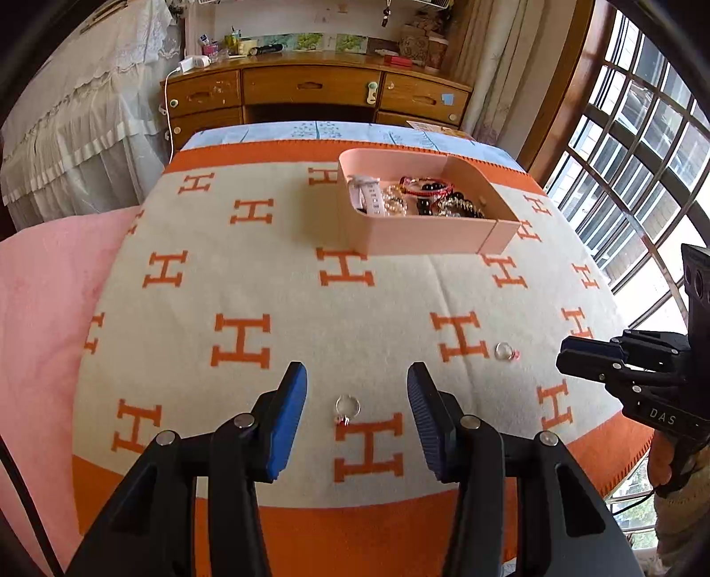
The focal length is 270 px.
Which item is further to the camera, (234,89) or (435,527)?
(234,89)

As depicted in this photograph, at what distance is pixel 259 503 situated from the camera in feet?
0.431

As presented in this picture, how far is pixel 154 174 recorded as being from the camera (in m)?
0.853

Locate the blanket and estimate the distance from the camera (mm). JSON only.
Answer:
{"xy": [275, 284], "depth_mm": 222}

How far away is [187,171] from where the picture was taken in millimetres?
309

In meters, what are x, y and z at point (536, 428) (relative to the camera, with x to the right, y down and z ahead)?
(0.154, 0.107, 0.173)

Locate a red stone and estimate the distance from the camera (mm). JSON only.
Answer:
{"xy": [346, 409], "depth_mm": 175}

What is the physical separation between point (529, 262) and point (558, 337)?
0.101m

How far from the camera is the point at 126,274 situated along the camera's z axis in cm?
20.8

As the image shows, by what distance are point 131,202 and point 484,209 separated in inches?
54.91

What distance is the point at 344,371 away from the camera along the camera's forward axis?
18.9 centimetres

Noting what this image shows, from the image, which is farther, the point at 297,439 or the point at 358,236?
the point at 358,236

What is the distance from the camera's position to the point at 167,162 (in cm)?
89.5

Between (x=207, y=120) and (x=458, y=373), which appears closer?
(x=458, y=373)

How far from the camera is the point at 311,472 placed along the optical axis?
5.84 inches

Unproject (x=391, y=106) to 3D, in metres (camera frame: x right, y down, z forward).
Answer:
(0.140, -0.719, 0.817)

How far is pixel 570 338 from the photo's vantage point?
162 millimetres

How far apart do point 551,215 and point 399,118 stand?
29.66 inches

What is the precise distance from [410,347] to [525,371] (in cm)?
11.2
